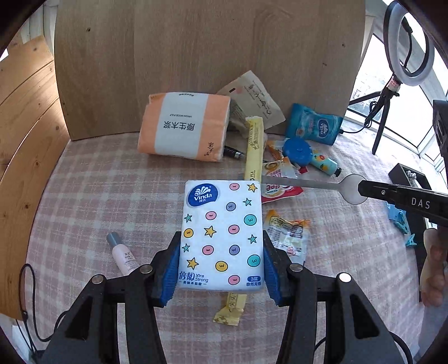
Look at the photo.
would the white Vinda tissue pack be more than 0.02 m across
yes

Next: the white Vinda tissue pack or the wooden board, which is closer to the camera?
the white Vinda tissue pack

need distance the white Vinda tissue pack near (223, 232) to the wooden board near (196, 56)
approximately 0.230 m

